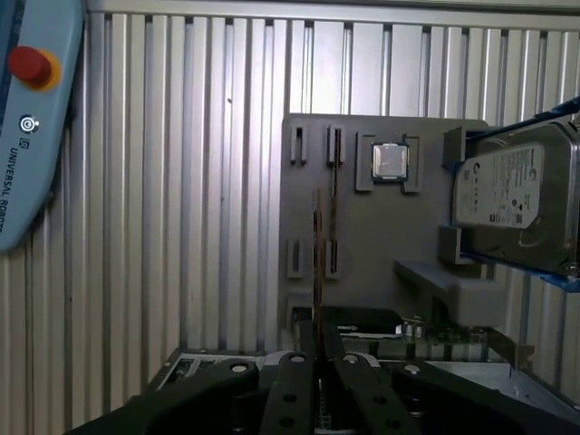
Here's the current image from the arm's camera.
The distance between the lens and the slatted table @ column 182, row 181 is 35.9 cm.
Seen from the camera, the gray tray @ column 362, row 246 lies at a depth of 35.6 cm.
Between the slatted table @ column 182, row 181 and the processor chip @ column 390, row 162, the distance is 20.5 cm.
